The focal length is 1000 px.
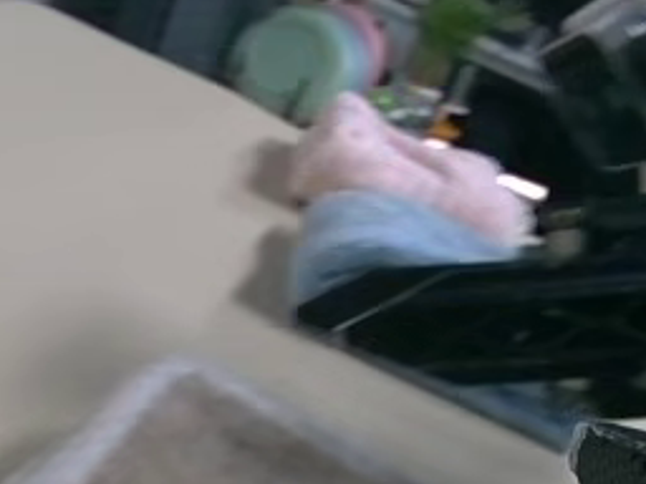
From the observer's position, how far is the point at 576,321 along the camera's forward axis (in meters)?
0.252

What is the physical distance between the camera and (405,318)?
242 millimetres

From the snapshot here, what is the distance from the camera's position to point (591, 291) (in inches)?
9.86

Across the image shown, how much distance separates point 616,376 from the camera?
0.867 feet

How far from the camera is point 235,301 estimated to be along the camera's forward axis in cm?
41.3

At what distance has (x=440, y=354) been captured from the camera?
0.810ft

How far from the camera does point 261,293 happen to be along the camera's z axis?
1.418 feet
